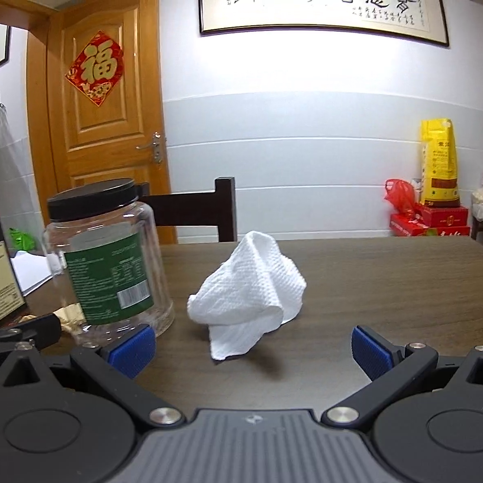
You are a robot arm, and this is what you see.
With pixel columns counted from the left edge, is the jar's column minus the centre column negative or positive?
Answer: Negative.
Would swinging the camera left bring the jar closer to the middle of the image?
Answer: Yes.
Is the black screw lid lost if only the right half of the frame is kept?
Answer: Yes.
